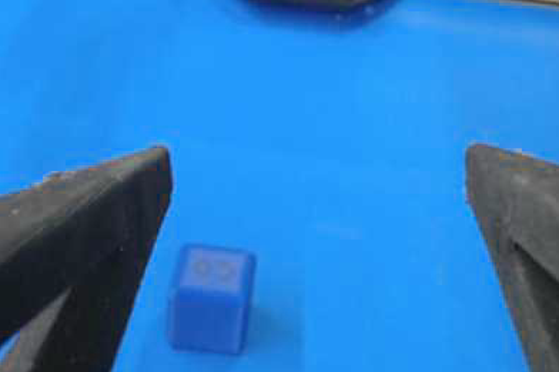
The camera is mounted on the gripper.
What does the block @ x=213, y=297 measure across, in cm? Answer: The block @ x=213, y=297: about 3.7 cm.
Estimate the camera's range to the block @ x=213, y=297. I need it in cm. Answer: I'd say 44.6 cm.
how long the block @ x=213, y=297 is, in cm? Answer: Roughly 5.5 cm.
